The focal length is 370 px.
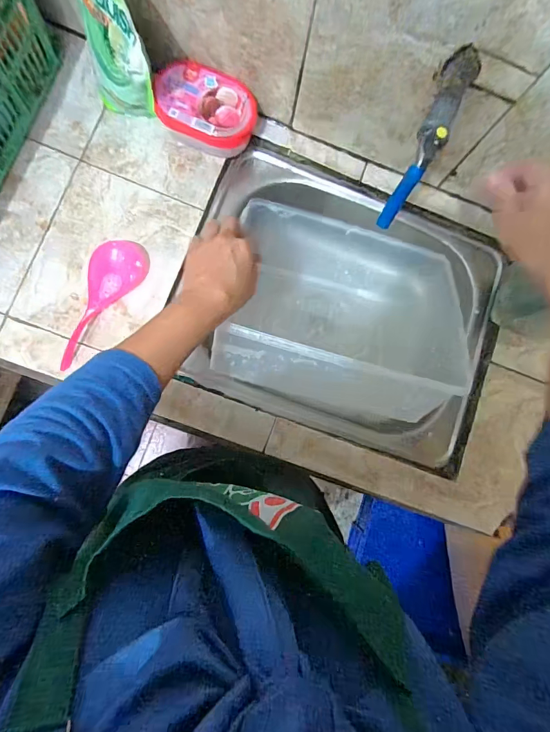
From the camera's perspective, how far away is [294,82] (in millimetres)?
506

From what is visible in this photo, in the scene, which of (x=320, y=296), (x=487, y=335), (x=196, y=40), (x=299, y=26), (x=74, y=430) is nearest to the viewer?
(x=74, y=430)

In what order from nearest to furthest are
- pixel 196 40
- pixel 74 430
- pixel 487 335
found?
pixel 74 430 → pixel 196 40 → pixel 487 335

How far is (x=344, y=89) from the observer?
0.487 meters

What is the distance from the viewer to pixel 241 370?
534 mm

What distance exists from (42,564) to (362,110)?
604 millimetres

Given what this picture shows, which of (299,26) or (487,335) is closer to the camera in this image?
(299,26)

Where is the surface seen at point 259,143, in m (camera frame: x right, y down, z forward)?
(-0.024, -0.349, 0.584)

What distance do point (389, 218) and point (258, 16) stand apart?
278 mm

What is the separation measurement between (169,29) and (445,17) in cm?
35.7

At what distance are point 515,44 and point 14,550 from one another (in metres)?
0.607

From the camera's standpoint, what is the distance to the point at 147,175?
561 millimetres

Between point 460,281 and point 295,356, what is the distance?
1.085 feet

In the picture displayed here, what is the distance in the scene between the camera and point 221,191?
58.6 centimetres

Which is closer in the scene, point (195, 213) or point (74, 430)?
point (74, 430)

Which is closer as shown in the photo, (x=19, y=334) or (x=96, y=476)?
(x=96, y=476)

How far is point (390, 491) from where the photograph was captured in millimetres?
555

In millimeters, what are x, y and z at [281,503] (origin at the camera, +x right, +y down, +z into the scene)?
(6, 135, 364)

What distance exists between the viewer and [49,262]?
0.530 m

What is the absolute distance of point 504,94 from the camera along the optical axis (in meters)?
0.425

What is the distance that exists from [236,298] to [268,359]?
0.120 metres

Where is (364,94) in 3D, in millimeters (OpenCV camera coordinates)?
(115, -350, 482)

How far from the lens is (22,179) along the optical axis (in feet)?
1.756
